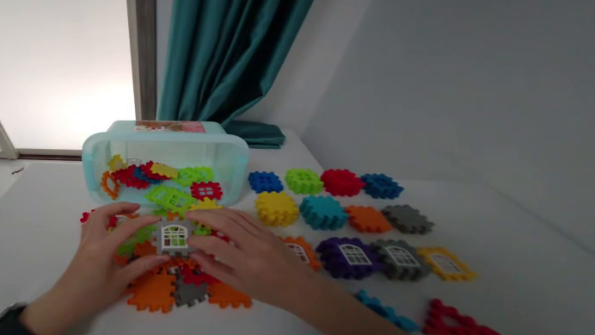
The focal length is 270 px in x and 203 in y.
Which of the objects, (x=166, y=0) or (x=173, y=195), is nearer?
(x=173, y=195)

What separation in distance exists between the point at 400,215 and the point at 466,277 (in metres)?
0.109

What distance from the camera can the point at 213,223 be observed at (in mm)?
292

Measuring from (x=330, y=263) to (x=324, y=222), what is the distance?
7.5cm

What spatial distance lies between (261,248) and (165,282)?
0.154 m

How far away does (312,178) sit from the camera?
0.571 m

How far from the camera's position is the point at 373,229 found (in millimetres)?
537

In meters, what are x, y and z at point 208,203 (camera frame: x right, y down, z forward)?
(-0.136, 0.083, 0.448)

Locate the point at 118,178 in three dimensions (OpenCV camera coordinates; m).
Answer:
(-0.290, 0.039, 0.408)

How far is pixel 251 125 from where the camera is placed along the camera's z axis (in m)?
1.154

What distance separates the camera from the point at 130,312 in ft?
1.006

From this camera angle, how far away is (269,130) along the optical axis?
1.191m

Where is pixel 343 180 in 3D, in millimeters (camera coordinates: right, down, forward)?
(71, 27, 592)

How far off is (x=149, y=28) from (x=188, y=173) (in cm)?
66.5

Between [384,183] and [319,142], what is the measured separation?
2.408 ft

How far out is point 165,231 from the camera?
304mm

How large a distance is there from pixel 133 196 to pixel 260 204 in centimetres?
20.9

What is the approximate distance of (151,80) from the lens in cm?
84.9

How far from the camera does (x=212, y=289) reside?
0.365 metres
